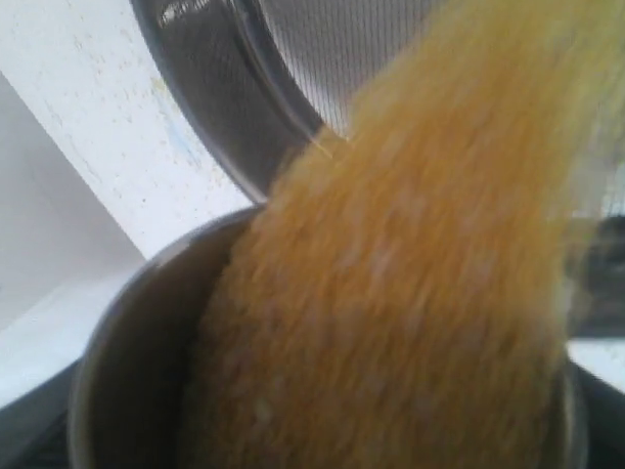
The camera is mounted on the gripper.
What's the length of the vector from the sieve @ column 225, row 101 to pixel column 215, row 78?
0.4 inches
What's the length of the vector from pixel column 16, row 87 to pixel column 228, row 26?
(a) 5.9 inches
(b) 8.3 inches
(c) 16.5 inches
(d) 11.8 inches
d
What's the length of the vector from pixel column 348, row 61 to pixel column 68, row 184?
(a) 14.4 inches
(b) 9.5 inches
a
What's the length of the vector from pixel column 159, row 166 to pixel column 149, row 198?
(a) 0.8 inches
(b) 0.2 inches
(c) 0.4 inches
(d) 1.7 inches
d
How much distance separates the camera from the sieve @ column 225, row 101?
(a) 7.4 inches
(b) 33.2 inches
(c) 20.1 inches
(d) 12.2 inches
a
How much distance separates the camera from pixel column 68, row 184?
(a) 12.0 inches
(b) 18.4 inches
b
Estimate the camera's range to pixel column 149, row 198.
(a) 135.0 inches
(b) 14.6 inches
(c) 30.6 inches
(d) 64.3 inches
b
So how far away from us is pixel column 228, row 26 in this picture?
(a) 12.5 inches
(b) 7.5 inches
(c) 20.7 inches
b
